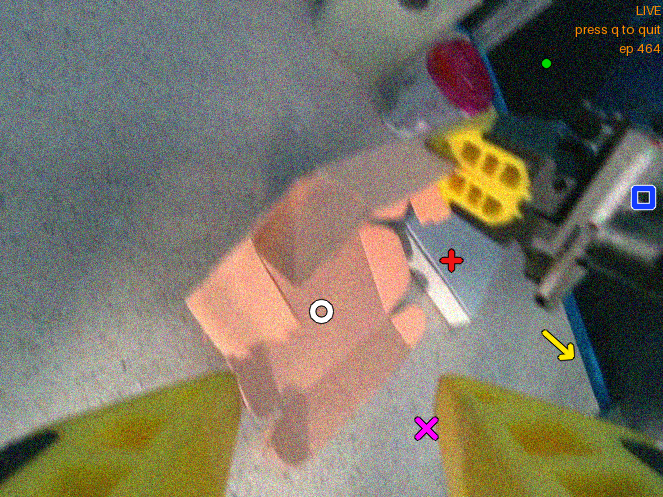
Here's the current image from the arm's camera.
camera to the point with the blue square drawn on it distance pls 17.8 centimeters.
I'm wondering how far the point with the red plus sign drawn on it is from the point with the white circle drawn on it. 18.2 centimeters.
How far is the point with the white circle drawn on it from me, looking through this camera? 33.5 centimeters.
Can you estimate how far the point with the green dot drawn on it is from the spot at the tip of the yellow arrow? 52.9 centimeters.
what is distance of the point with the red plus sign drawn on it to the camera 44.5 centimeters.
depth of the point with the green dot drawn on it 74.5 centimeters.
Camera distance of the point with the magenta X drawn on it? 38.4 centimeters.
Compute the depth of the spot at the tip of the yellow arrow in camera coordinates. 60.8 centimeters.
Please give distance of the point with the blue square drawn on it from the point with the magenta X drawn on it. 28.7 centimeters.
